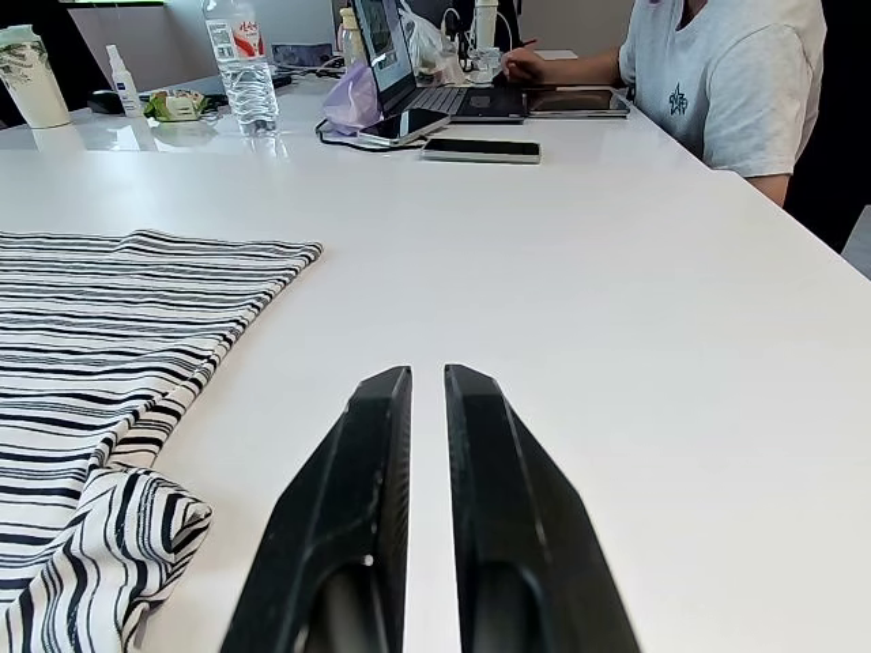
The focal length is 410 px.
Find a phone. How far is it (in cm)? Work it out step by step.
Pixel: (479, 151)
Opposite edges: (422, 148), (540, 153)
Size in pixels = √((540 - 422)² + (153 - 148)²) = 118 px
Physical size ≈ 15.8 cm
Distance = focal length × physical size / size in pixels = 410 × 15.8 / 118 = 54.9 cm
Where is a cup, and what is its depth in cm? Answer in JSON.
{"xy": [30, 75], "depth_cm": 73.7}
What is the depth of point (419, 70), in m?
1.01
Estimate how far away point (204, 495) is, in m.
0.18
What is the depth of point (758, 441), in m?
0.20
